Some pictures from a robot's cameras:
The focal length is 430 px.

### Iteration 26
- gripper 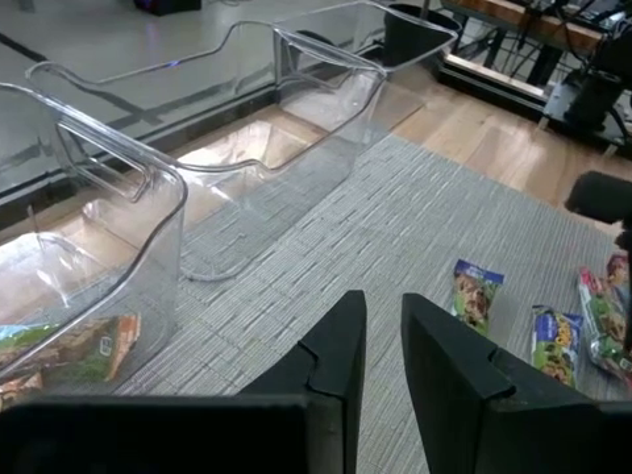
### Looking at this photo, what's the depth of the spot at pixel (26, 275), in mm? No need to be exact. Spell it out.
Three hundred two millimetres

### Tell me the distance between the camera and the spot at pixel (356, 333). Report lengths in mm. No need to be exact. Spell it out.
Seventy-nine millimetres


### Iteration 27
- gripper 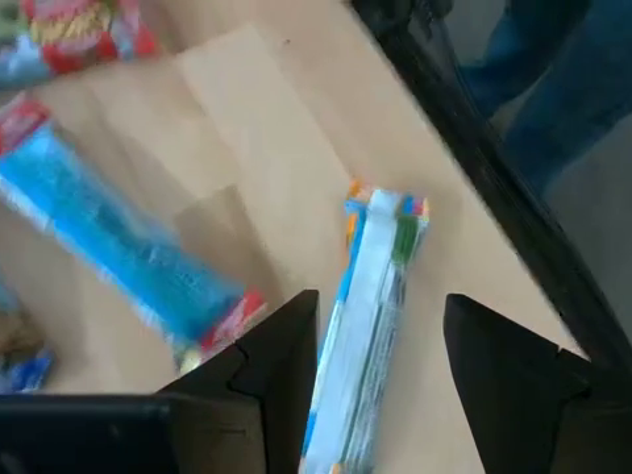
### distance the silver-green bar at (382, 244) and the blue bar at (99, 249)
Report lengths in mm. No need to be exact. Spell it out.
One hundred nineteen millimetres

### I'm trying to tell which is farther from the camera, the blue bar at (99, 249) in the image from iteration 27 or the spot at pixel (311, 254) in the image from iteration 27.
The spot at pixel (311, 254) in the image from iteration 27


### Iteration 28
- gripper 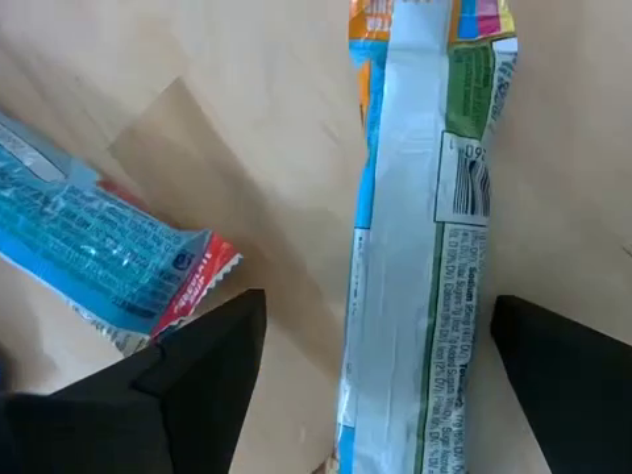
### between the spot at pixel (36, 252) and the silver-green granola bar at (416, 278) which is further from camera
The spot at pixel (36, 252)

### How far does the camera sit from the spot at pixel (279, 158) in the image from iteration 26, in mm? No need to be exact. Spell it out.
Four hundred fifty-nine millimetres


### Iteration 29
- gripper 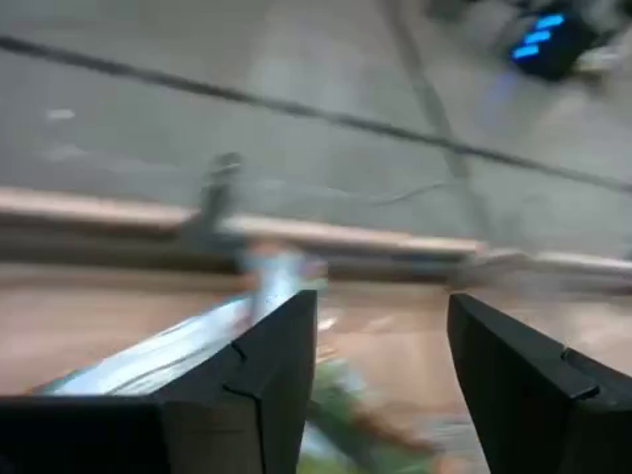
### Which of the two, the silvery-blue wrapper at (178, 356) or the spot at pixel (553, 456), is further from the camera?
The silvery-blue wrapper at (178, 356)

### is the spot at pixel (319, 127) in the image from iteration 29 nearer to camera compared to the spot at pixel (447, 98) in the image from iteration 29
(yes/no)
Yes

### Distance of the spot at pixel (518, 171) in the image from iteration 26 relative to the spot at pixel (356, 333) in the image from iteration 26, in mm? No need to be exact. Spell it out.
Five hundred twenty-one millimetres

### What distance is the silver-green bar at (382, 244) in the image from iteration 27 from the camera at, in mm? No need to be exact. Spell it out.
One hundred ninety-one millimetres

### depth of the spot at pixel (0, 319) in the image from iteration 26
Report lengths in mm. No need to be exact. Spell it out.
Two hundred seventy-five millimetres

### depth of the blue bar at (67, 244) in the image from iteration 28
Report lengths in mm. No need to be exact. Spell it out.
One hundred eighteen millimetres

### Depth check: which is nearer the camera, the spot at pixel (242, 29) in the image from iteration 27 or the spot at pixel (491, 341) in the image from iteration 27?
The spot at pixel (491, 341) in the image from iteration 27

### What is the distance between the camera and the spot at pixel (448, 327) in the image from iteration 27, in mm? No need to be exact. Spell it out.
One hundred one millimetres

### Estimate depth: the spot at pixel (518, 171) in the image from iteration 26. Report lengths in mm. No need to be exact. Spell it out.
Five hundred twenty-four millimetres

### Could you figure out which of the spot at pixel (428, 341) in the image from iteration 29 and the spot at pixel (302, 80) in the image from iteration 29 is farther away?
The spot at pixel (302, 80) in the image from iteration 29

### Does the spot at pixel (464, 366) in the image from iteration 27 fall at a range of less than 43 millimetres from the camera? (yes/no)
No

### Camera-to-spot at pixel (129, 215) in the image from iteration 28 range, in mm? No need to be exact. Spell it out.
One hundred twenty-three millimetres

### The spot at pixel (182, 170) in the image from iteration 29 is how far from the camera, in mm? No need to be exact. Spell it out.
One thousand three hundred twenty millimetres

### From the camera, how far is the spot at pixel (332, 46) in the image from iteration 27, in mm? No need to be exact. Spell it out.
Two hundred thirty-six millimetres

